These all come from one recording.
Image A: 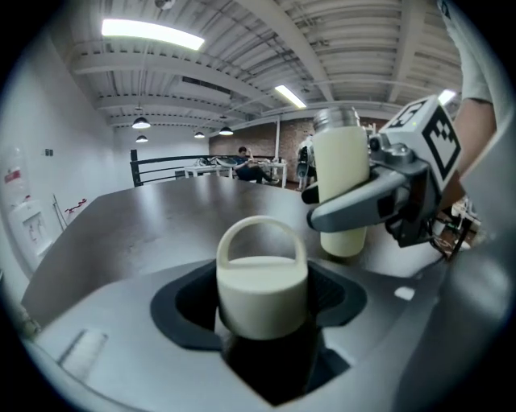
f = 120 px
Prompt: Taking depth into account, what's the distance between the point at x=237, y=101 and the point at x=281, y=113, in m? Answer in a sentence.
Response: The estimated distance from the point at x=281, y=113 to the point at x=237, y=101 is 1.52m.

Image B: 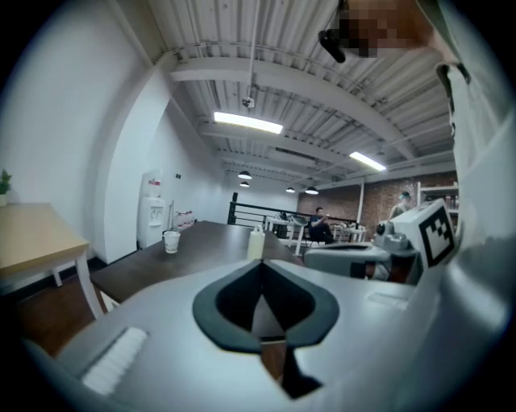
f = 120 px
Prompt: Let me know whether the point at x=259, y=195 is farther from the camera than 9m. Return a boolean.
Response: False

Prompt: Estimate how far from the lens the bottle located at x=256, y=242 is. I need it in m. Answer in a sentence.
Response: Looking through the camera, the bottle located at x=256, y=242 is about 0.44m away.

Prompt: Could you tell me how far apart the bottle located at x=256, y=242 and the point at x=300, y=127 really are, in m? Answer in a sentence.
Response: The straight-line distance between the bottle located at x=256, y=242 and the point at x=300, y=127 is 2.81m.

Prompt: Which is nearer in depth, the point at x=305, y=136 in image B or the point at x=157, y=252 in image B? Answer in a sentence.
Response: Between the point at x=305, y=136 in image B and the point at x=157, y=252 in image B, the one closer to the camera is the point at x=157, y=252 in image B.

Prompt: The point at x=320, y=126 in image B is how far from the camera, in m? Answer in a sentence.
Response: The depth at the point at x=320, y=126 in image B is 2.18m.

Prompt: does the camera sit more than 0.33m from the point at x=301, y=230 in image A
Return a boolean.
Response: False

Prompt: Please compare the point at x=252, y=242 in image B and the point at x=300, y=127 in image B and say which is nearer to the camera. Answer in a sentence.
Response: Of the point at x=252, y=242 in image B and the point at x=300, y=127 in image B, the lower depth value goes to the point at x=252, y=242 in image B.

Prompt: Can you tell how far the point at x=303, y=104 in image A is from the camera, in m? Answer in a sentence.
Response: The estimated depth of the point at x=303, y=104 in image A from the camera is 2.34m.

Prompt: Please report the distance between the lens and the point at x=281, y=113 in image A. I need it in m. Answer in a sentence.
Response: The z-distance from the camera to the point at x=281, y=113 in image A is 3.57m.

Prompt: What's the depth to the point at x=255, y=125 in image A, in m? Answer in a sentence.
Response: From where the picture was taken, the point at x=255, y=125 in image A is about 4.34m away.

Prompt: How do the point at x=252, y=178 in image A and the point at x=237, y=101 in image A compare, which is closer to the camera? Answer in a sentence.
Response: In the comparison between the point at x=252, y=178 in image A and the point at x=237, y=101 in image A, the closer to the camera is the point at x=252, y=178 in image A.

